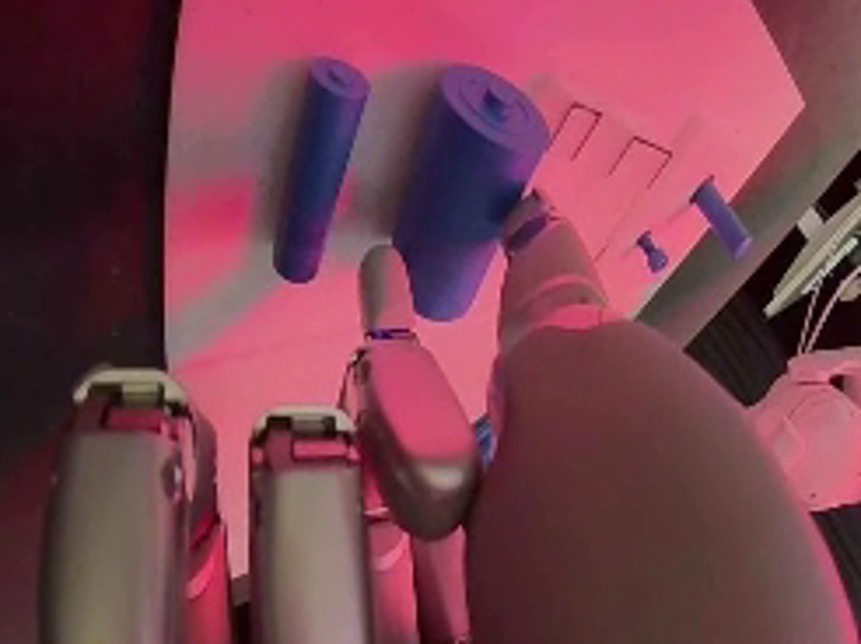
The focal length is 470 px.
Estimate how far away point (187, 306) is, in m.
0.120
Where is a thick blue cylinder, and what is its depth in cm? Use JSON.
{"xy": [460, 187], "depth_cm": 11.8}
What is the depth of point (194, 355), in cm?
13.6
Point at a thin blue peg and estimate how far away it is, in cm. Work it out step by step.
Location: (316, 169)
Edge pixels: (283, 279), (342, 63)
Apparent size = √((342 - 283)² + (279 - 63)²) = 224 px
Actual size ≈ 4.9 cm
Distance from the camera = focal length · actual size / apparent size = 470 · 4.9 / 224 = 10.3 cm
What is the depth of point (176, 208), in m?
0.097
